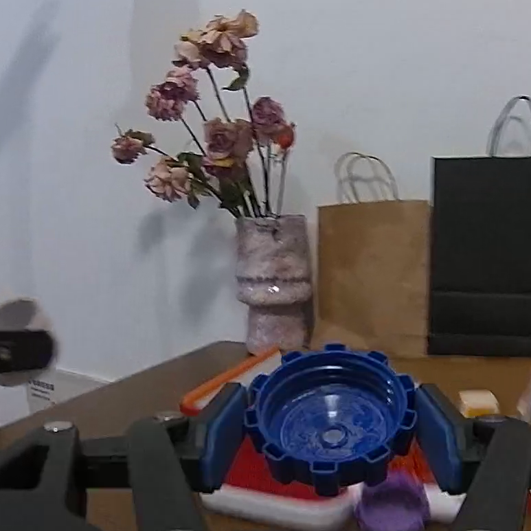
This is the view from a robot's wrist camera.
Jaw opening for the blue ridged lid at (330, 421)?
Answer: 4.5 centimeters
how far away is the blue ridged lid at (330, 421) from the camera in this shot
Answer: 13.8 centimeters
